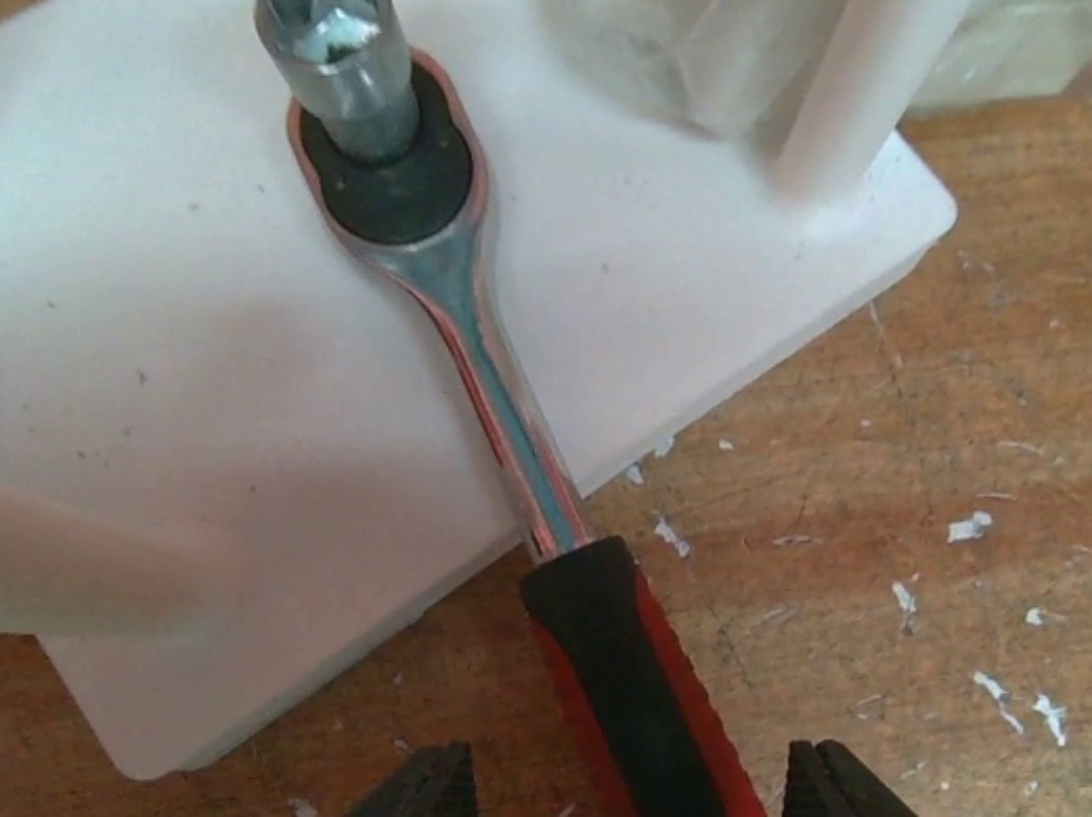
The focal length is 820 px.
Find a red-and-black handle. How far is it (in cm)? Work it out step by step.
Position in the image: (684, 809)
Edges: (598, 786), (723, 732)
Span in the image = √((723 - 598)² + (786 - 732)²) = 136 px
True span ≈ 1.8 cm
Depth = focal length × true span / span in the image = 820 × 1.8 / 136 = 10.9 cm
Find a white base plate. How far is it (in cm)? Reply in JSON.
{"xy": [168, 350], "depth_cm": 12.6}
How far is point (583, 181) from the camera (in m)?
0.137
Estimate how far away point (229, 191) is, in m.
0.132
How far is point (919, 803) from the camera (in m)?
0.134
